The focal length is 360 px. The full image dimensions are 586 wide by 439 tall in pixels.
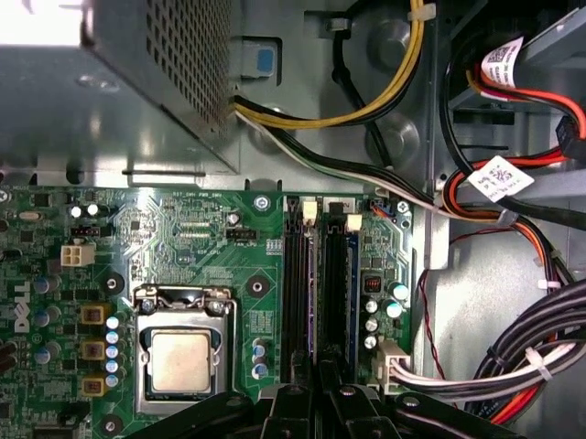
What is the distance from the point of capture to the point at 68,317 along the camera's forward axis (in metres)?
0.188

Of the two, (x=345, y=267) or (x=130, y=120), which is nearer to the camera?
(x=130, y=120)

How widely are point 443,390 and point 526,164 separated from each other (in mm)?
97

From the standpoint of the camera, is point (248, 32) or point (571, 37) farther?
point (248, 32)

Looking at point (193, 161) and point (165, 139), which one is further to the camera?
point (193, 161)

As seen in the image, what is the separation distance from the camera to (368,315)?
7.21 inches

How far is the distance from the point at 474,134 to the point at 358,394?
0.159m

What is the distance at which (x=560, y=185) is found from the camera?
105 mm

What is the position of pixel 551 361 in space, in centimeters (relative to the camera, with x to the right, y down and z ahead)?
(9.8, 5.2, 13.5)

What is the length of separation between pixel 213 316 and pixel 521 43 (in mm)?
175

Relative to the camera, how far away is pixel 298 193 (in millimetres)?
192

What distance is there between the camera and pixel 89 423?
0.189m

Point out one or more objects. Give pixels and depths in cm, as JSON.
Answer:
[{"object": "processor socket", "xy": [184, 351], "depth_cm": 18.4}, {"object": "green board", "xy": [248, 275], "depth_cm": 19.0}]

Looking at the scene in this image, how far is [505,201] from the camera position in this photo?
0.127 meters

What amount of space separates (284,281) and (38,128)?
0.400 feet

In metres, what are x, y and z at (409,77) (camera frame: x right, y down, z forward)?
(0.044, -0.055, 0.135)

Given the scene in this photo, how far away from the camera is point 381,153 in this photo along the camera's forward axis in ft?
0.648

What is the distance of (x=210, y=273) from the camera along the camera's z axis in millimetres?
189
